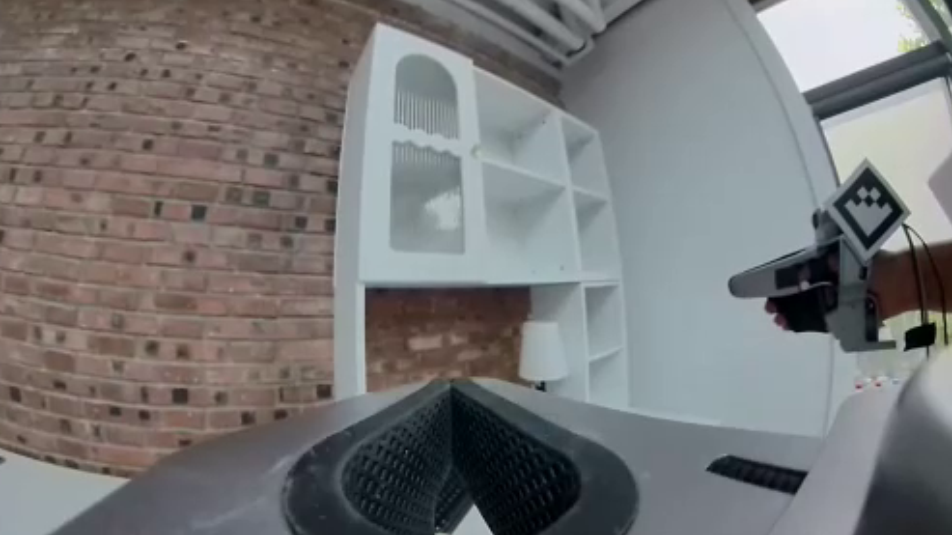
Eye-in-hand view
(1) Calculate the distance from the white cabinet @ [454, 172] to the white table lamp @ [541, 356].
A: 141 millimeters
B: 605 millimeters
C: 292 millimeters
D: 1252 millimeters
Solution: B: 605 millimeters
